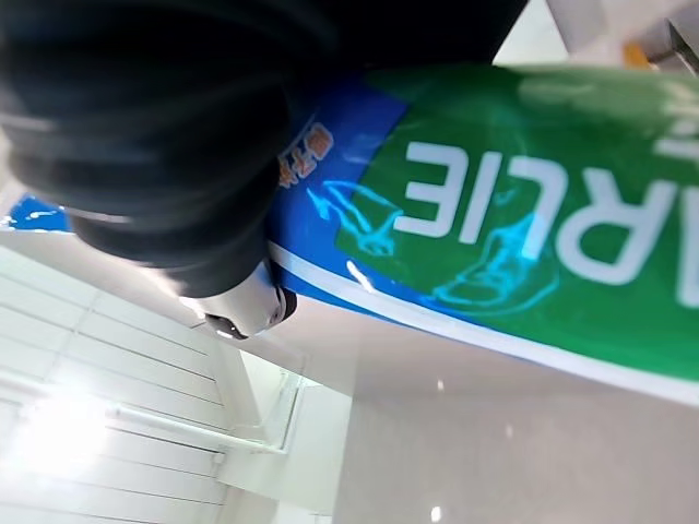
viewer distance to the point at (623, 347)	6.9 cm.
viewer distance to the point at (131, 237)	7.9 cm.
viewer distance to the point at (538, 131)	6.7 cm.
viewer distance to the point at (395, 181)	8.0 cm.
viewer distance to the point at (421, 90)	8.0 cm.
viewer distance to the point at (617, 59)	45.3 cm.
